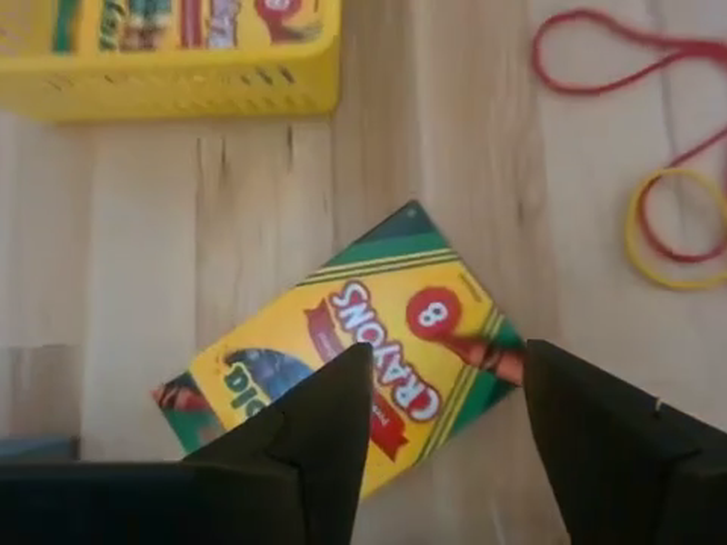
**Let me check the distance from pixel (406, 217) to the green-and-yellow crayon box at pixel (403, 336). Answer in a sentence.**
The 3D distance between pixel (406, 217) and the green-and-yellow crayon box at pixel (403, 336) comes to 41 mm.

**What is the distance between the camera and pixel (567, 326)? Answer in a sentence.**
The camera is separated from pixel (567, 326) by 161 mm.

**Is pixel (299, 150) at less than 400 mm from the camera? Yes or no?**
Yes.

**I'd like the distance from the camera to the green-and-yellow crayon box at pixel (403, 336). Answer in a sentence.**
In camera coordinates, the green-and-yellow crayon box at pixel (403, 336) has a depth of 160 mm.

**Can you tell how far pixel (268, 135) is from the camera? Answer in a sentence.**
Looking through the camera, pixel (268, 135) is about 193 mm away.

